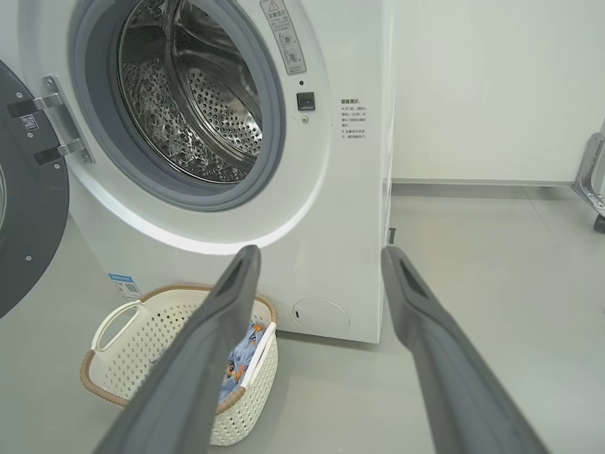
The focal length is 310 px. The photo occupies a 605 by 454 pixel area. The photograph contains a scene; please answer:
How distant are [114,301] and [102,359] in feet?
1.087

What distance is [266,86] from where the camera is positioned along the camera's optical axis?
35.3 centimetres

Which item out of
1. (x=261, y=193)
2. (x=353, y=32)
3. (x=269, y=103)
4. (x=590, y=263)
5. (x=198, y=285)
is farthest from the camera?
(x=590, y=263)

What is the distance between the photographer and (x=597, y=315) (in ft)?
1.869

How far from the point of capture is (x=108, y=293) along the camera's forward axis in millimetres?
796

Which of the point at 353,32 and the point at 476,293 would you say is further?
the point at 476,293

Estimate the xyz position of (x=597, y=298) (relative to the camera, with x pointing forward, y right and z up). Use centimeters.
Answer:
(60.4, 59.3, -14.4)

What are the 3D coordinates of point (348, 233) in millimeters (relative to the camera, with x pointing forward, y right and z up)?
(427, 61, -9)

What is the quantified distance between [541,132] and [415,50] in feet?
1.333

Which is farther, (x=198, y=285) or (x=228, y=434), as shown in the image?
(x=198, y=285)

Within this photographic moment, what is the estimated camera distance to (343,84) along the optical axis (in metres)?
0.322

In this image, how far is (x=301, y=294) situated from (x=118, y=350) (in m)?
0.311

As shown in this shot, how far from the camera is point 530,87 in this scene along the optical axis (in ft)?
2.514

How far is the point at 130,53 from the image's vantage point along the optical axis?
47.5cm

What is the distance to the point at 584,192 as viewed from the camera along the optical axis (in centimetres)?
84.0

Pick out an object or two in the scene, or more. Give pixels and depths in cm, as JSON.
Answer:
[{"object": "washer", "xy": [334, 209], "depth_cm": 41.0}]

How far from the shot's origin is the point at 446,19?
0.737 meters

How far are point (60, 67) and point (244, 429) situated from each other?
556mm
